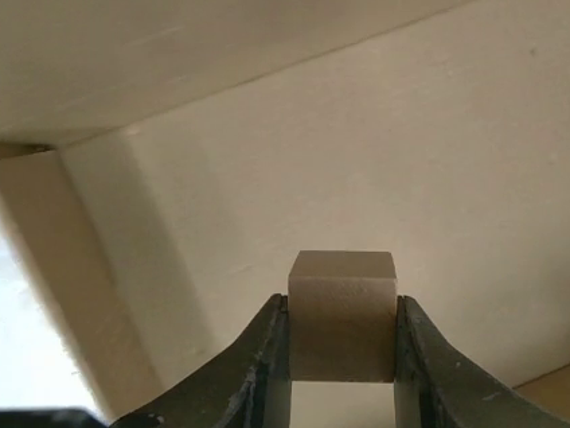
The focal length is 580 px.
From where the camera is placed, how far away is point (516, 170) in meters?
0.251

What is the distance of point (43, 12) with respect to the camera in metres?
0.125

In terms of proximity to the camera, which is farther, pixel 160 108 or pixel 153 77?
pixel 160 108

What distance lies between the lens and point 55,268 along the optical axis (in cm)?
20.2

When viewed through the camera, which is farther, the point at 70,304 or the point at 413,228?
the point at 413,228

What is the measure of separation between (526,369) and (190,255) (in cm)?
16.6

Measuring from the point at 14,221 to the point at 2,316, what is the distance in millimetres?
86

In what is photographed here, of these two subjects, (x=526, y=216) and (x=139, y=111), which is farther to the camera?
(x=526, y=216)

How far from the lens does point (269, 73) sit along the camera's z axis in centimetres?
24.0

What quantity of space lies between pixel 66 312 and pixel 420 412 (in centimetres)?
14.3

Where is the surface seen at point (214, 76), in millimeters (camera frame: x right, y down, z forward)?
(-25, -49, 215)

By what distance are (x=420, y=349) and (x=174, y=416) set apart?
0.156ft

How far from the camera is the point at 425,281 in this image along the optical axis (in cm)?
25.8

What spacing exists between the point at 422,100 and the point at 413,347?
162mm

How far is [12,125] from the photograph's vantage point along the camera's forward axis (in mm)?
187

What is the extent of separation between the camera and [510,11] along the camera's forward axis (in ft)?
0.792

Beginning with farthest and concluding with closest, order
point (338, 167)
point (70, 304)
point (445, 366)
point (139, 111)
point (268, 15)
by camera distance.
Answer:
point (338, 167), point (139, 111), point (70, 304), point (268, 15), point (445, 366)

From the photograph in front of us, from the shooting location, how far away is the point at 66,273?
20.9cm

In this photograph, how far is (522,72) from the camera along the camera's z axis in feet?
0.805

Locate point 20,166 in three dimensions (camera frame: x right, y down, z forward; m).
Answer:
(-0.089, -0.016, 0.207)

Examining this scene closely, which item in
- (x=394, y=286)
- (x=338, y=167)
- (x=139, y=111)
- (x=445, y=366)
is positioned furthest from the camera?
(x=338, y=167)

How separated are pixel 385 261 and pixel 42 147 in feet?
0.481

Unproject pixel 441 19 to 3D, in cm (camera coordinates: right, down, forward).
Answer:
(6.6, -8.2, 24.1)
